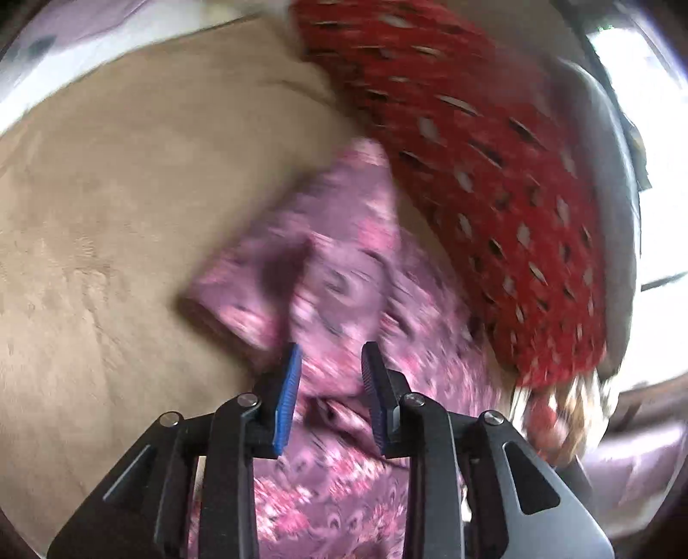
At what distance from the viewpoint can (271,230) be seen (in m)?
0.161

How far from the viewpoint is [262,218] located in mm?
187

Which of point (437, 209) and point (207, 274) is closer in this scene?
point (207, 274)

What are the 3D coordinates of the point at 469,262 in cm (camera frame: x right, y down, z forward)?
(23.0, -3.7, 43.0)

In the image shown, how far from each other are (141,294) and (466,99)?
0.380 metres

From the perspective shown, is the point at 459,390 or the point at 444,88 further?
the point at 459,390

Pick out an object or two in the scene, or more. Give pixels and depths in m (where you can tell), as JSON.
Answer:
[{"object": "red patterned blanket", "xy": [494, 172], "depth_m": 0.296}, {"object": "pink flowered garment", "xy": [344, 275], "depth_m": 0.162}, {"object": "tan bed cover", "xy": [112, 206]}]

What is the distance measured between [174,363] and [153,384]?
0.020 meters

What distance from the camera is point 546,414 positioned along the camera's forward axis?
25.78 inches

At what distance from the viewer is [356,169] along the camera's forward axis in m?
0.193

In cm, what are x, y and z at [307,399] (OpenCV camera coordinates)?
(-2.3, 8.2, 17.3)

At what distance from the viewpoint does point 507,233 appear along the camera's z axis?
352 millimetres

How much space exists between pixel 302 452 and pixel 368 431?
56mm

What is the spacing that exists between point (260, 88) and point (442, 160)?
25.5cm

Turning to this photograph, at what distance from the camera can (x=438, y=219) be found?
40.2 cm

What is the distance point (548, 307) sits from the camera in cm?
39.5

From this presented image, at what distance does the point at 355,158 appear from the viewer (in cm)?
19.7

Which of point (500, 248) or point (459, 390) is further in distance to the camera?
point (500, 248)
